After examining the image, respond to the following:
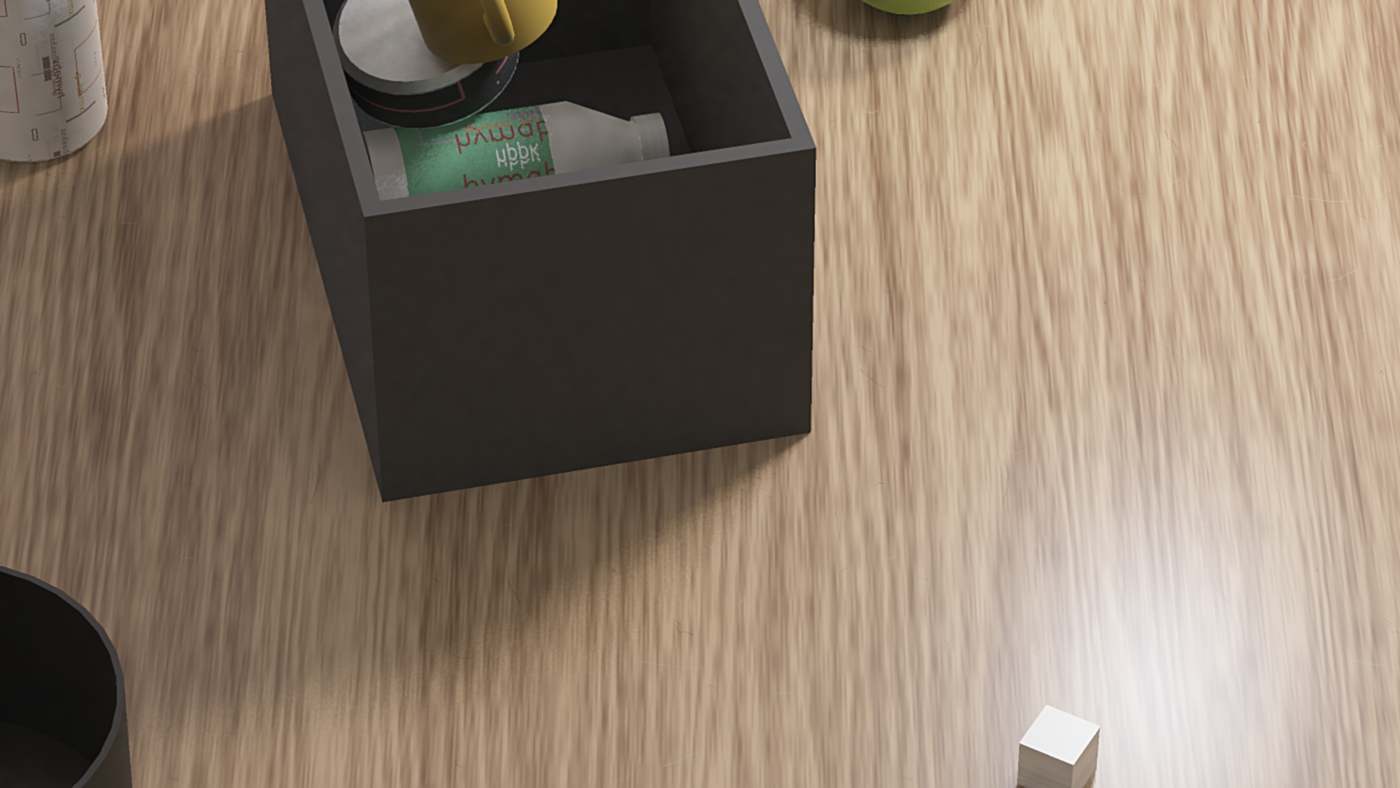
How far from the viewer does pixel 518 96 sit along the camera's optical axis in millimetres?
2419

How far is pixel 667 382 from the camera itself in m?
2.20

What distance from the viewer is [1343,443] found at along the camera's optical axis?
7.344ft

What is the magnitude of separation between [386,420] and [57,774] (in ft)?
0.73

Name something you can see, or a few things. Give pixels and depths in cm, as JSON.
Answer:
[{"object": "cube", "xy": [1058, 751], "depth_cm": 206.2}]

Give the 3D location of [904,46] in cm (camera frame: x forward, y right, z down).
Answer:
(245.2, 10.3, -17.4)

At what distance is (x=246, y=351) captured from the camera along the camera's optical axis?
228.6 cm

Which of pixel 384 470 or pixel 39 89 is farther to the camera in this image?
pixel 39 89

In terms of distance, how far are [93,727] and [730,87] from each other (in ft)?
1.43

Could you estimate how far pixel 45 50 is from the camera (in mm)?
2338

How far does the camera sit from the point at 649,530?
2.20 meters

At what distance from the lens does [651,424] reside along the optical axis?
2218 millimetres

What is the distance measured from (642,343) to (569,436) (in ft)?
0.20

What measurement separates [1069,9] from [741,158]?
0.40 m

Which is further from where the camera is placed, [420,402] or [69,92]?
[69,92]

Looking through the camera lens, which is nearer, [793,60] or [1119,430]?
[1119,430]

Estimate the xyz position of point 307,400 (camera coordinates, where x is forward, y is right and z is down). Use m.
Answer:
(2.261, -0.182, 0.003)

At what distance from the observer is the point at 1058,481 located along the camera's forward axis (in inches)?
87.41
